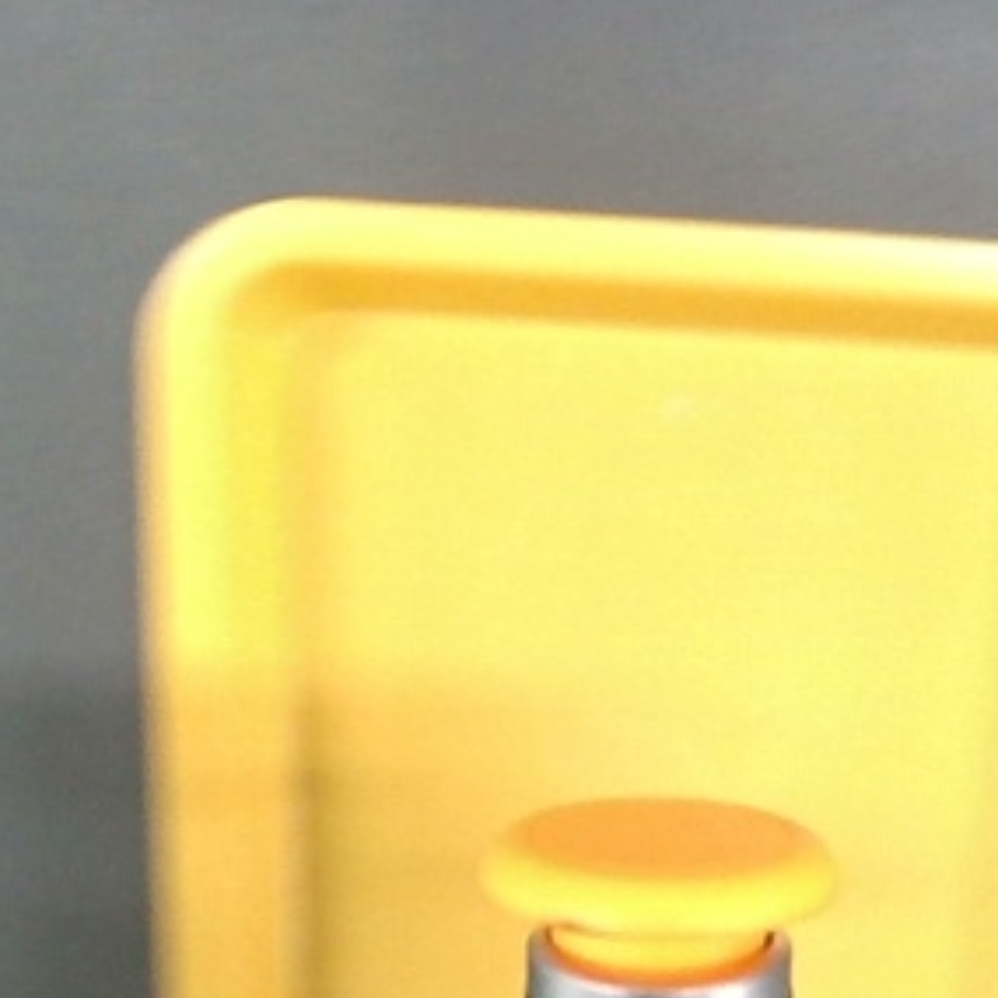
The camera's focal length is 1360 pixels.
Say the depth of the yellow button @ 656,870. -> 5.6 in
